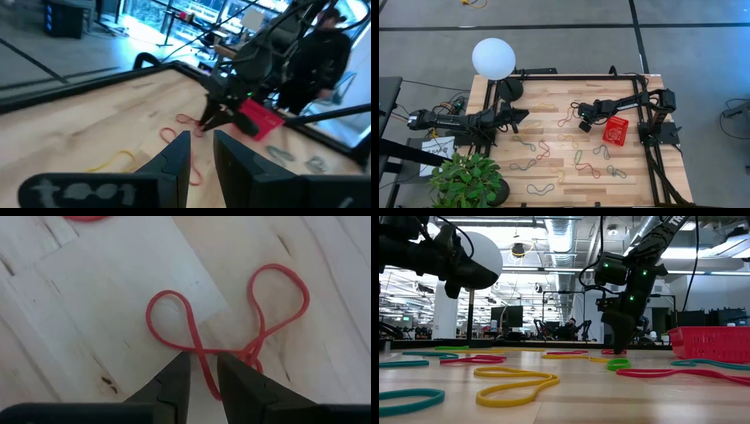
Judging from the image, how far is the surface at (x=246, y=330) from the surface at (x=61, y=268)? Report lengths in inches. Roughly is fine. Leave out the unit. 4
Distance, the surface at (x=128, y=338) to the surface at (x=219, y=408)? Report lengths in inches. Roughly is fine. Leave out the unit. 2
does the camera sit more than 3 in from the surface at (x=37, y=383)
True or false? true
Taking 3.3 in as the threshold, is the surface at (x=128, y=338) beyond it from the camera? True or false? true
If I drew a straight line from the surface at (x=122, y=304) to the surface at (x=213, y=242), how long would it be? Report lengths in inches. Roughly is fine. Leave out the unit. 2
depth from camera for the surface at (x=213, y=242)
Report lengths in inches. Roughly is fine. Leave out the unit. 4
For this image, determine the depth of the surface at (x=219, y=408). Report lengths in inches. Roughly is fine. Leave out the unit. 4
